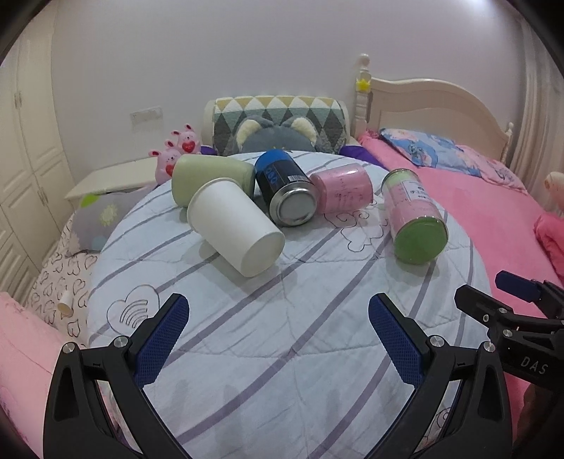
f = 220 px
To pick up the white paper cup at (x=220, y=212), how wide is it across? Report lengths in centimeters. Somewhere near 5.6 centimeters.
